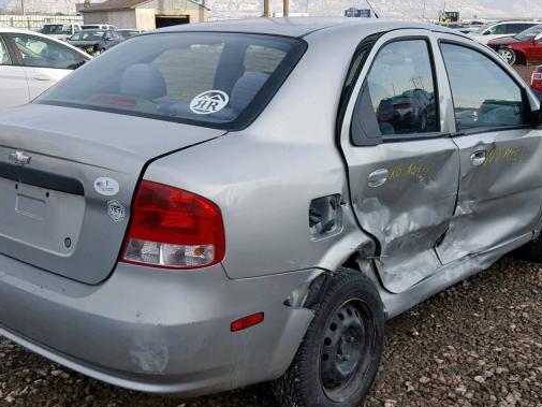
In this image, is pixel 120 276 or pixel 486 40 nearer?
pixel 120 276

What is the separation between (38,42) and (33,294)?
7095mm

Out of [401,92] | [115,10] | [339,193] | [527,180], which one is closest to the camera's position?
[339,193]

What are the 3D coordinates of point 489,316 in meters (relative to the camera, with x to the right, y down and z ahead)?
(1.27, 0.65, 3.96)

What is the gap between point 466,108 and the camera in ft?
12.1

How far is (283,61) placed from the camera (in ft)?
9.24

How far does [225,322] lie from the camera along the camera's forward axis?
226 centimetres

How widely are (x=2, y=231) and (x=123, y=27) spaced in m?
58.1

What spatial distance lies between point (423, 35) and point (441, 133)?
0.51m

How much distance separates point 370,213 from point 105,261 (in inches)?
45.1

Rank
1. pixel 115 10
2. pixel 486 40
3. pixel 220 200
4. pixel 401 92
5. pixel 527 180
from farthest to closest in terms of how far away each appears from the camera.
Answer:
1. pixel 115 10
2. pixel 486 40
3. pixel 527 180
4. pixel 401 92
5. pixel 220 200

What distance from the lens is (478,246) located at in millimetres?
3798

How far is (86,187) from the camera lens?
229 cm

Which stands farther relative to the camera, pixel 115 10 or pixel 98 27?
pixel 115 10

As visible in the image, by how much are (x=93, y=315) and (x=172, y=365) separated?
1.02ft

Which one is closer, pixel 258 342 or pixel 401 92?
pixel 258 342

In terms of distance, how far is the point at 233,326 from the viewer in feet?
7.51

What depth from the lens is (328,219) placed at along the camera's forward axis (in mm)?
2640

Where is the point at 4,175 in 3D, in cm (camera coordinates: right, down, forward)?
(-101, -11, 256)

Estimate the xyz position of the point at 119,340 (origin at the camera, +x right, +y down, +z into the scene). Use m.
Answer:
(-0.49, 0.45, 2.20)

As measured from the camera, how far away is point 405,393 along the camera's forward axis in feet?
10.1

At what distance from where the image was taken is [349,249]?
2.70m

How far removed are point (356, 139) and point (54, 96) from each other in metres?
1.41
